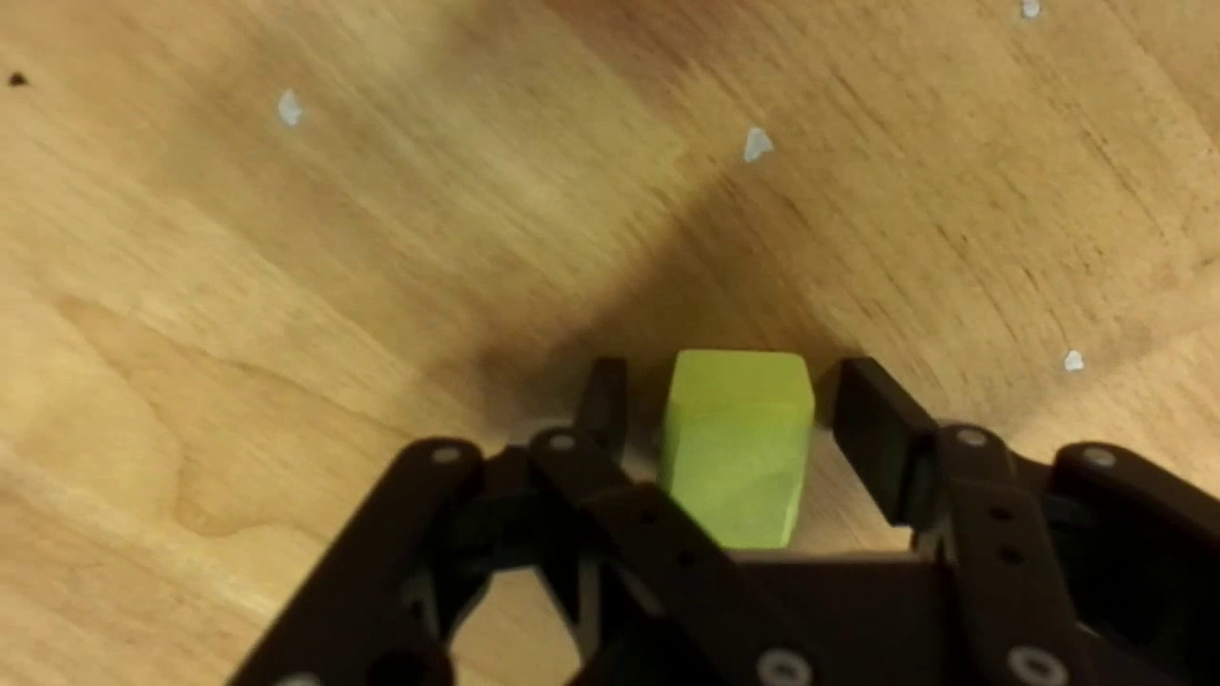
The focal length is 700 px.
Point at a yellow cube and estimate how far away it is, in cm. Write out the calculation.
Location: (739, 448)
Endpoints: (662, 443), (808, 454)
Span in the image = sqrt((808 - 662)^2 + (454 - 443)^2) = 146 px
Actual span: about 3.0 cm
Depth = focal length * actual span / span in the image = 700 * 3.0 / 146 = 14.4 cm
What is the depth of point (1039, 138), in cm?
14.7
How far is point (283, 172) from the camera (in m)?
0.14
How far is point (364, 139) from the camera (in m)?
0.14
